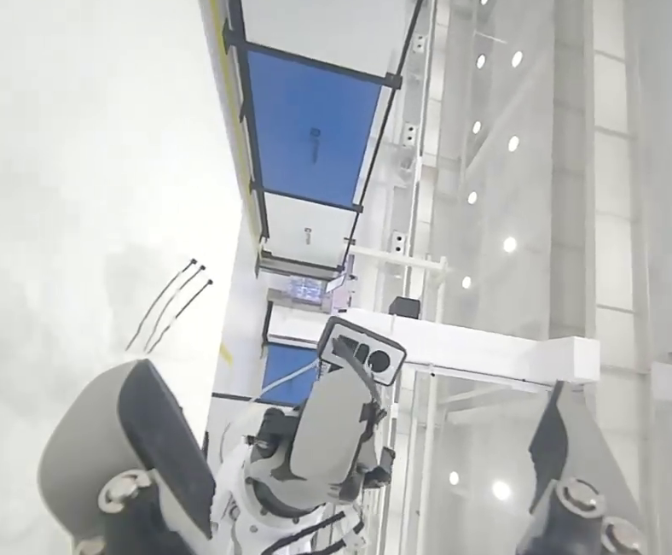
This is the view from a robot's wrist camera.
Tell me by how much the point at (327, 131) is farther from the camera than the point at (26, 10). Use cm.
200 cm
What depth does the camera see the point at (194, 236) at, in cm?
51 cm
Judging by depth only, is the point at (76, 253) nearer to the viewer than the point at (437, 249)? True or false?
true
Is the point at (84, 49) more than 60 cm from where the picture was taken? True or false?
false
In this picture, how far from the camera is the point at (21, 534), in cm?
23 cm
